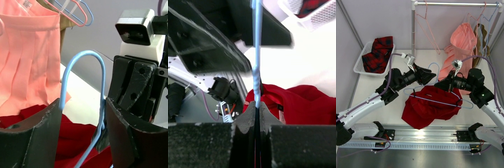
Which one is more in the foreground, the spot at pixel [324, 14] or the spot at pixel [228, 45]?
spot at pixel [228, 45]
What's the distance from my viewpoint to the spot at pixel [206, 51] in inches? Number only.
5.3
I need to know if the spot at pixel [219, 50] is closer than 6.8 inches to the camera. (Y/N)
Y
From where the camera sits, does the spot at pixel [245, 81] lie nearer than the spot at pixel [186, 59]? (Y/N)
N
